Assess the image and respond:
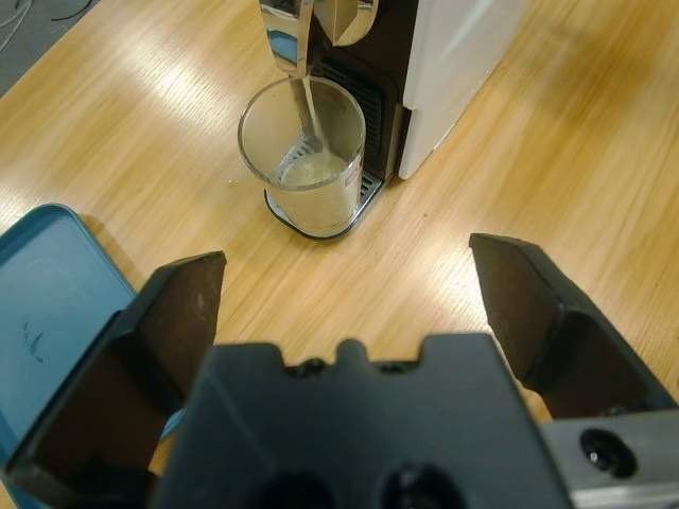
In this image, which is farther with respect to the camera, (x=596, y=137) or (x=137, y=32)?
(x=137, y=32)

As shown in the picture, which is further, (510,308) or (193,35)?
(193,35)

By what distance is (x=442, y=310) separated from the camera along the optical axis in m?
0.261

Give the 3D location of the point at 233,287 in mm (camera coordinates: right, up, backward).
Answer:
(-97, -11, -271)

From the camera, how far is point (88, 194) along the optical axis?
294mm

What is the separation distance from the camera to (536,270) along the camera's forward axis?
83mm

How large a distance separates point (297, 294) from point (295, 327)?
2.8 centimetres

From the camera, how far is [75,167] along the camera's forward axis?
0.985 ft

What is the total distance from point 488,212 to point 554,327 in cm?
22.7

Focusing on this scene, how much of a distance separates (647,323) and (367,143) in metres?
0.269

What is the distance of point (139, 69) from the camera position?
0.322 meters

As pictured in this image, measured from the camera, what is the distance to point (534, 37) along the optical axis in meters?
0.315

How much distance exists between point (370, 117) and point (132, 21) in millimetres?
339

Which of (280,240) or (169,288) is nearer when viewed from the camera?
(169,288)

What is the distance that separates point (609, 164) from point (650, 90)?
0.103 meters

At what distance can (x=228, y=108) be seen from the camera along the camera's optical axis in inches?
12.16

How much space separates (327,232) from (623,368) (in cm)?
20.7

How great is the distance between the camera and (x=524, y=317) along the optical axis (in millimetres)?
87

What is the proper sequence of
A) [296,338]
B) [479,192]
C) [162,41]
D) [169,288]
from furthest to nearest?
[162,41], [479,192], [296,338], [169,288]

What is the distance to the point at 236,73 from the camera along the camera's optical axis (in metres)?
0.317

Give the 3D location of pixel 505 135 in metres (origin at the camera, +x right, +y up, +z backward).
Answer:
(0.148, 0.130, -0.293)

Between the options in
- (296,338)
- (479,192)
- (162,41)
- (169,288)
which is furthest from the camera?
(162,41)

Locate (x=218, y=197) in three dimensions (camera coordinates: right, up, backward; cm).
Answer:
(-11.8, 7.1, -28.9)
